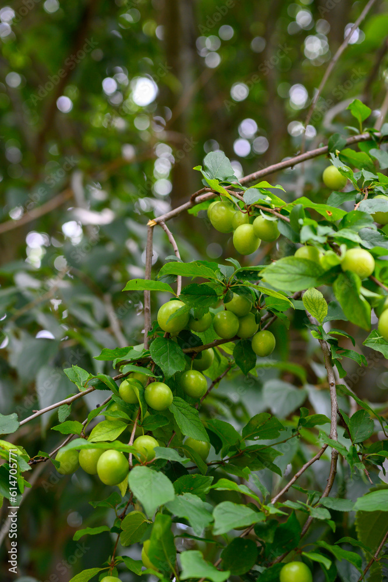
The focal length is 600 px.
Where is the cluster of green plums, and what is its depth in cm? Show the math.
Pixel: (224, 328)
Opposite edges: (164, 330), (270, 332)
Apparent size = √((270 − 164)² + (332 − 330)²) = 106 px
Physical size ≈ 9.1 cm
Depth = focal length × physical size / apparent size = 600 × 9.1 / 106 = 51.5 cm
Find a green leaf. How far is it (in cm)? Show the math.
Pixel: (293, 274)
Opposite edges: (262, 274), (323, 273)
Apparent size = √((323 − 262)² + (274 − 273)²) = 61 px
Physical size ≈ 4.3 cm
Depth = focal length × physical size / apparent size = 600 × 4.3 / 61 = 42.3 cm
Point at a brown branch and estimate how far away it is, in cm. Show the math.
Pixel: (147, 293)
Opposite edges: (145, 348), (150, 225)
Apparent size = √((150 − 145)² + (348 − 225)²) = 123 px
Physical size ≈ 11.6 cm
Depth = focal length × physical size / apparent size = 600 × 11.6 / 123 = 56.6 cm
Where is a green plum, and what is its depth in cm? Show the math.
Pixel: (112, 467)
Opposite edges: (112, 484), (113, 449)
Apparent size = √((113 − 112)² + (484 − 449)²) = 35 px
Physical size ≈ 2.6 cm
Depth = focal length × physical size / apparent size = 600 × 2.6 / 35 = 44.6 cm
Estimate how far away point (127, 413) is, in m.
0.496
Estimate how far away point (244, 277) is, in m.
0.501
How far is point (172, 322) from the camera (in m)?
0.500
